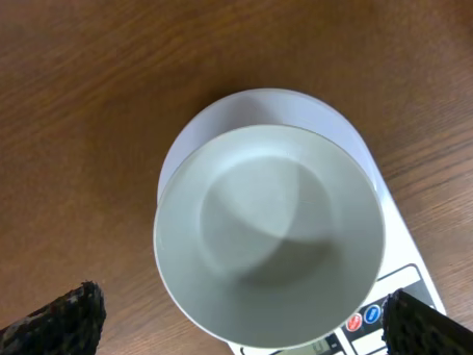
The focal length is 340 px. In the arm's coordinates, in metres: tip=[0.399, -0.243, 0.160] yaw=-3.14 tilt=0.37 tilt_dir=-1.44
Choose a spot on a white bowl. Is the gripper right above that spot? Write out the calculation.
White bowl: pixel (268, 238)
Where the gripper would land: (258, 223)
Error right in the picture ≈ 0.007 m
Error up in the picture ≈ -0.010 m
Picture right, in the arm's axes = (cos(yaw), sin(yaw)) = (cos(-3.14), sin(-3.14)) = (-1.000, -0.002)
Picture up, in the arm's axes = (-sin(yaw), cos(yaw)) = (0.002, -1.000)
Move = error right × picture right + error up × picture up = 0.007 × (-1.000, -0.002) + (-0.010) × (0.002, -1.000) = (-0.007, 0.010) m
Target = tip + move = (0.399, -0.243) + (-0.007, 0.010) = (0.392, -0.233) m
Distance to move = √((-0.007)² + 0.010²) = 0.012 m
Lined up (within 0.02 m)? 0.012 < 0.02, so yes
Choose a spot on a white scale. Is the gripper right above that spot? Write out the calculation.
White scale: pixel (264, 105)
Where the gripper would land: (258, 223)
Error right in the picture ≈ 0.003 m
Error up in the picture ≈ 0.075 m
Picture right, in the arm's axes = (cos(yaw), sin(yaw)) = (cos(-3.14), sin(-3.14)) = (-1.000, -0.002)
Picture up, in the arm's axes = (-sin(yaw), cos(yaw)) = (0.002, -1.000)
Move = error right × picture right + error up × picture up = 0.003 × (-1.000, -0.002) + 0.075 × (0.002, -1.000) = (-0.003, -0.075) m
Target = tip + move = (0.399, -0.243) + (-0.003, -0.075) = (0.396, -0.318) m
Distance to move = √((-0.003)² + (-0.075)²) = 0.075 m
Lined up (within 0.02 m)? 0.075 ≥ 0.02, so no
